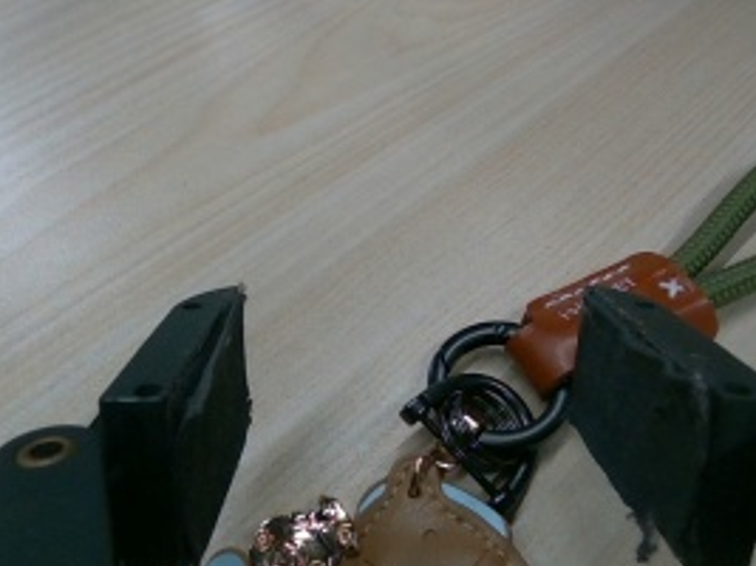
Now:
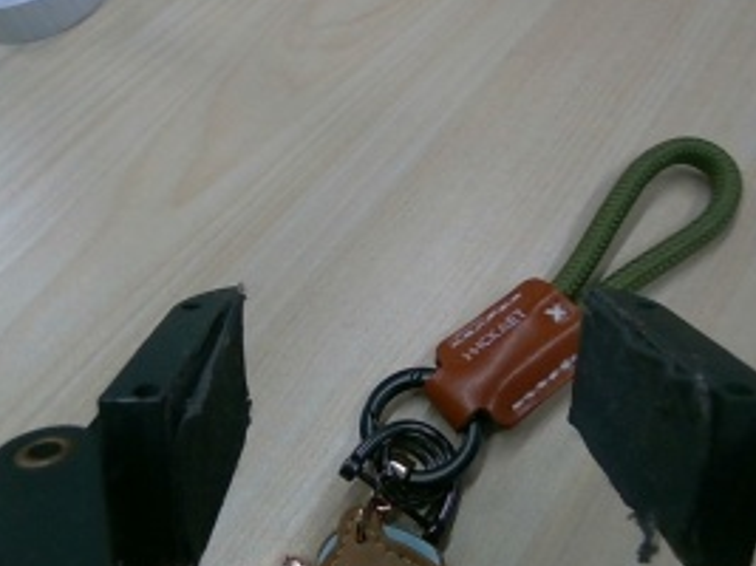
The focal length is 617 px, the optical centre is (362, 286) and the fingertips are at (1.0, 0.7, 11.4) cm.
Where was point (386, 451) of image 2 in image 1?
[456, 403]
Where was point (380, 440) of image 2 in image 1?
[451, 389]
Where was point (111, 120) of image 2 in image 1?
[207, 50]
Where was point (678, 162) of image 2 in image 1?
out of view
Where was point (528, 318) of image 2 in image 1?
[639, 287]
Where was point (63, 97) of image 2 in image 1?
[163, 24]
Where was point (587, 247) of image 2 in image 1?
[705, 236]
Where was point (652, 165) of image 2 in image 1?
out of view
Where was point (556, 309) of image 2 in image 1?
[672, 284]
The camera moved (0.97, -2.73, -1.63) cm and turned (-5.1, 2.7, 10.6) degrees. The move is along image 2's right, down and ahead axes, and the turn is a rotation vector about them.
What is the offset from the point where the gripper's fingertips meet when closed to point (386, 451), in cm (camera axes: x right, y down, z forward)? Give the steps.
In image 1: (456, 403)
Lens distortion: small
Corrected for the turn = (456, 403) rotated by (5.1, -2.7, -10.6) degrees = (440, 330)
Disparity in y = 330 - 451 = -121 px
Pixels from centre = 330 - 286 = 44 px
Depth = (focal length * move down - pixels from centre * move ahead) / disparity = (617 * (-2.73) - 44 * (-1.63)) / (-121) = (-1684.41 - (-71.72)) / (-121) = -1612.69 / (-121) = 13.3 cm
Right of the camera = (x - centre x) * depth / focal length = (386 - 362) * 13.3 / 617 = 0.5 cm
Down from the camera = (y - centre y) * depth / focal length = (451 - 286) * 13.3 / 617 = 3.6 cm
Offset = (right, down, depth) - fingertips = (0.5, 3.6, 13.3) - (1.0, 0.7, 11.4) = (-0.5, 2.9, 1.9) cm
Between the fingers? no
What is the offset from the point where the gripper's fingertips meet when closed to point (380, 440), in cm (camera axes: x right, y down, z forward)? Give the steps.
In image 1: (451, 389)
Lens distortion: small
Corrected for the turn = (451, 389) rotated by (5.1, -2.7, -10.6) degrees = (433, 318)
Disparity in y = 318 - 440 = -122 px
Pixels from centre = 318 - 286 = 32 px
Depth = (focal length * move down - pixels from centre * move ahead) / disparity = (617 * (-2.73) - 32 * (-1.63)) / (-122) = (-1684.41 - (-52.16)) / (-122) = -1632.25 / (-122) = 13.4 cm
Right of the camera = (x - centre x) * depth / focal length = (380 - 362) * 13.4 / 617 = 0.4 cm
Down from the camera = (y - centre y) * depth / focal length = (440 - 286) * 13.4 / 617 = 3.3 cm
Offset = (right, down, depth) - fingertips = (0.4, 3.3, 13.4) - (1.0, 0.7, 11.4) = (-0.6, 2.6, 2.0) cm
Between the fingers? no
